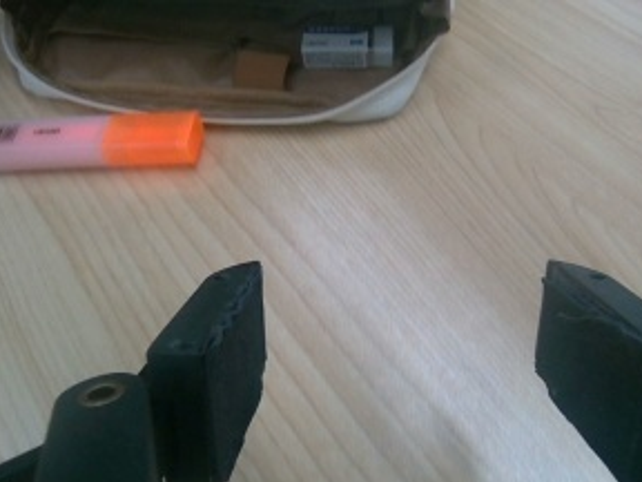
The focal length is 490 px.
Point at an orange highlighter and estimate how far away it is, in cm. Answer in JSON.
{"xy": [72, 141], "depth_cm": 20.8}
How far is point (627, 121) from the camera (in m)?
0.217
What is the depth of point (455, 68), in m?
0.239
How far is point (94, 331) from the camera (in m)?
0.180
